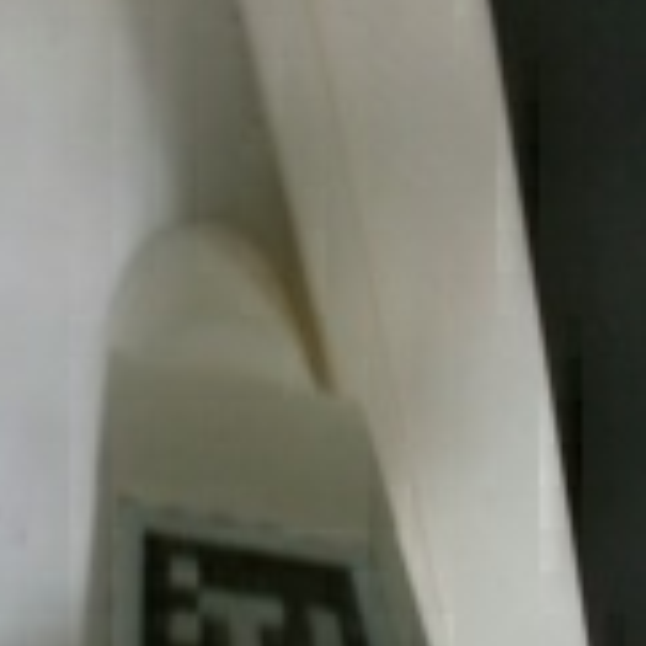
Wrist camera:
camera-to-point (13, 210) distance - 119 millimetres
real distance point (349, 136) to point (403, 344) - 17 millimetres
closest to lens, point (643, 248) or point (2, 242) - point (2, 242)
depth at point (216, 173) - 124 millimetres
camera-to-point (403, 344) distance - 108 millimetres
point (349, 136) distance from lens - 101 millimetres
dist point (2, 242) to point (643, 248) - 104 millimetres
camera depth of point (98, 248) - 122 millimetres
